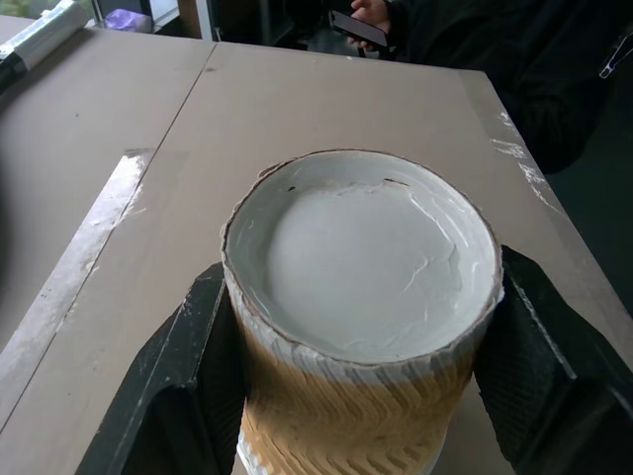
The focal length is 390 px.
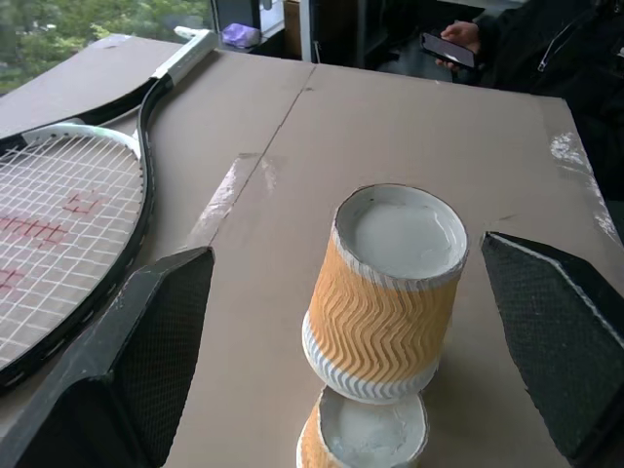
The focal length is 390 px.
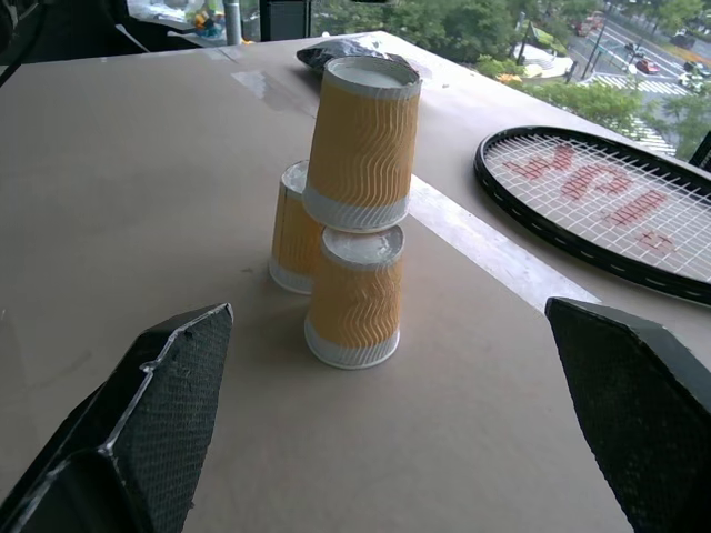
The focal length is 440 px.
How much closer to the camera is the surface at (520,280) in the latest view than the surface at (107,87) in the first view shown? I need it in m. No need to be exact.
0.08 m

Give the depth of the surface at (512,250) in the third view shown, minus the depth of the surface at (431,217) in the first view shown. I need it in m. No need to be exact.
0.31 m

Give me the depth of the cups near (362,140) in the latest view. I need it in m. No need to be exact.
0.22 m

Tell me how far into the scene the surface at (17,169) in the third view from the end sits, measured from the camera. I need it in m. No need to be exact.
0.33 m

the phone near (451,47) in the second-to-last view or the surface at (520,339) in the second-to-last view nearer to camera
the surface at (520,339) in the second-to-last view

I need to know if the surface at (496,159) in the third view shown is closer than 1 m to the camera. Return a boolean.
true

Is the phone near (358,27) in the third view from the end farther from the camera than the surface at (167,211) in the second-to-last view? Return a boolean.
true

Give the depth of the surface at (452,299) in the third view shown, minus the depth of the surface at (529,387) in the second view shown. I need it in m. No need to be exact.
0.26 m

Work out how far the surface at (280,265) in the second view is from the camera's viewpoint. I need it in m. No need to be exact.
0.35 m

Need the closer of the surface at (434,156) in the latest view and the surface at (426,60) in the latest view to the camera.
the surface at (434,156) in the latest view

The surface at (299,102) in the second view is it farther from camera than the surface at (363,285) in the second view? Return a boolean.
true

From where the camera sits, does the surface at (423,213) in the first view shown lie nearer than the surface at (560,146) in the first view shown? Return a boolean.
true

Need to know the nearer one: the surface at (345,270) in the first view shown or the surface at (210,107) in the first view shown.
the surface at (345,270) in the first view shown

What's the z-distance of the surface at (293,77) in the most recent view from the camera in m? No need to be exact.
0.66 m

